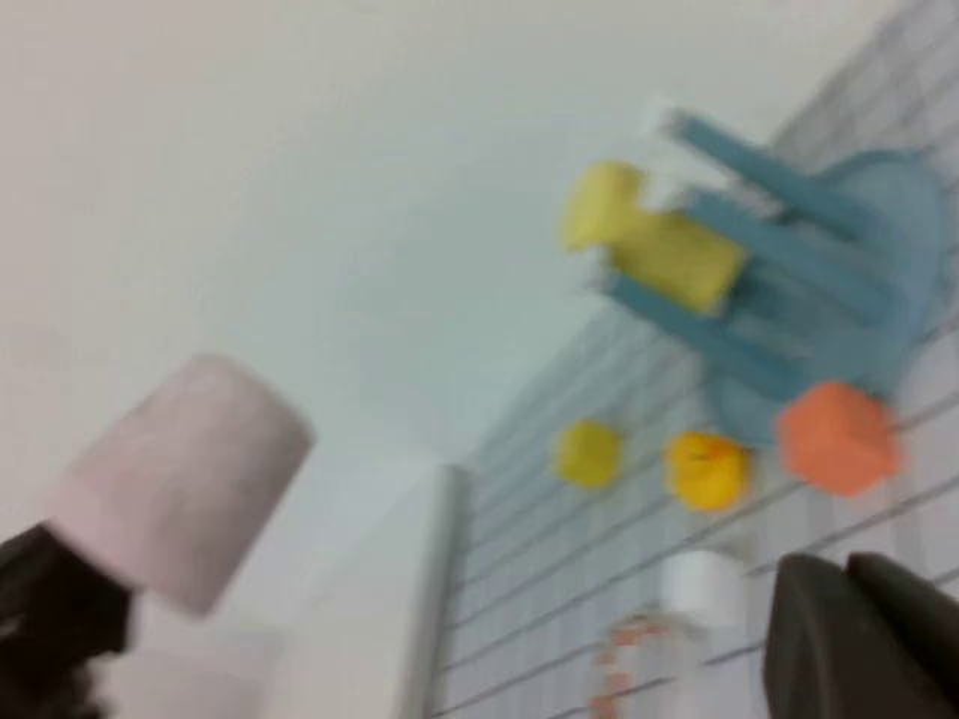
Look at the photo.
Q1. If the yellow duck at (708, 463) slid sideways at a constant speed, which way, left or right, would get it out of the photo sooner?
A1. right

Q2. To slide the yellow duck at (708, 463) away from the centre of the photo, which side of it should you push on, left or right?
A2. left

